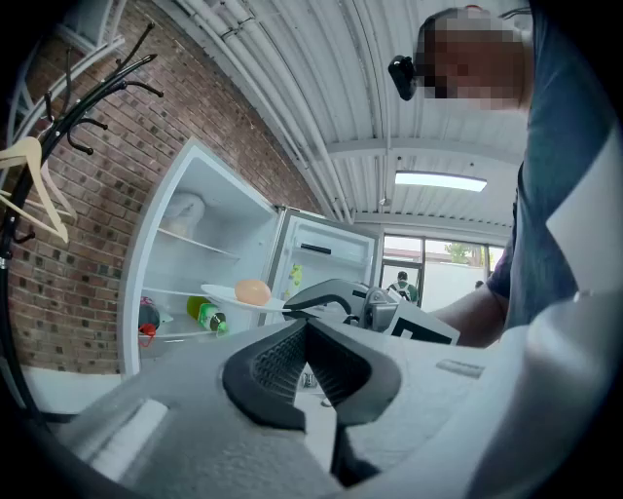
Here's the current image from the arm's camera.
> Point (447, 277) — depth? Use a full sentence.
The image puts point (447, 277) at a depth of 272 cm.
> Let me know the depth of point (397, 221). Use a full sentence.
Seen from the camera, point (397, 221) lies at a depth of 313 cm.
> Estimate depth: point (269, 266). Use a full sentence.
The distance between the lens and point (269, 266) is 61 cm.
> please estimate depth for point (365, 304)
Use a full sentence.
In camera coordinates, point (365, 304) has a depth of 15 cm.
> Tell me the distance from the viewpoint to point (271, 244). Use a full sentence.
Point (271, 244) appears at a camera distance of 64 cm.
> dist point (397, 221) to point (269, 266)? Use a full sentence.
The segment joining point (397, 221) and point (269, 266) has a length of 341 cm.
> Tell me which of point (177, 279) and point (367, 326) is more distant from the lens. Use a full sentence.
Between point (177, 279) and point (367, 326), the greater distance from the camera belongs to point (177, 279).
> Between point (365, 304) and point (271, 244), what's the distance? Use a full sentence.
distance from point (365, 304) to point (271, 244) is roughly 55 cm
